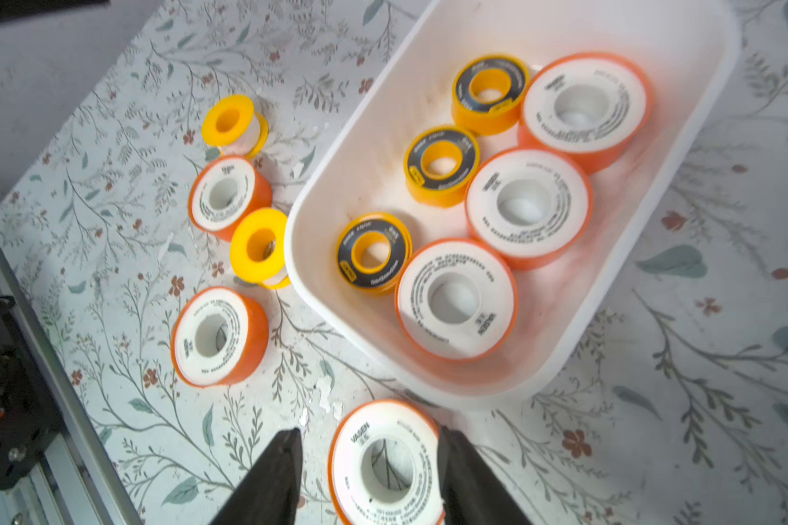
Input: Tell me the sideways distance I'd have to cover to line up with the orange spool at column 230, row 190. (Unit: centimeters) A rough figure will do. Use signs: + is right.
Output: -13
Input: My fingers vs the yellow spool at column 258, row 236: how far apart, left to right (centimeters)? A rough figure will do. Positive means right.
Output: -9
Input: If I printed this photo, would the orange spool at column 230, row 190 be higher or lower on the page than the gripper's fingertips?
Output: higher
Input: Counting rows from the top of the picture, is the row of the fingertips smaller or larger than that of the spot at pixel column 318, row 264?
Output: larger
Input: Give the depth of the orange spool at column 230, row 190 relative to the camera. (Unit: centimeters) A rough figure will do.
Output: 29
